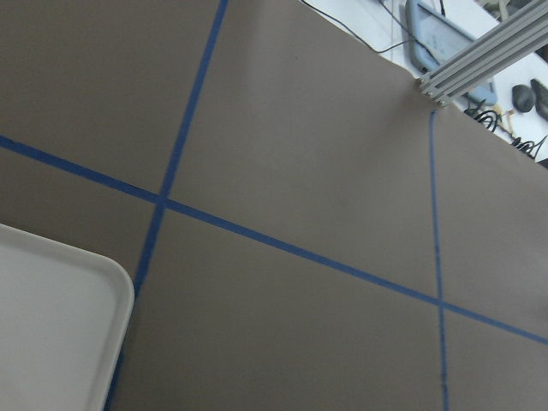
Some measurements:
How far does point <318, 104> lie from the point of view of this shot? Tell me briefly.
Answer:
Around 56.1 cm.
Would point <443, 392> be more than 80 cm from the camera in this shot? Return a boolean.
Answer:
false
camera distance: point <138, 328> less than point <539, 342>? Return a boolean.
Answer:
true
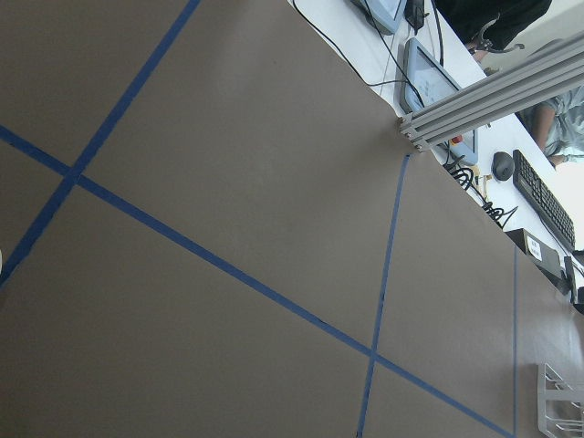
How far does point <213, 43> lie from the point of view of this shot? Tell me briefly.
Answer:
Around 49.4 cm.
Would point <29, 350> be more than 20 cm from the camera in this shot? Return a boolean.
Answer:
true
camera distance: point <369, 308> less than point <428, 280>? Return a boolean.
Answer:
true
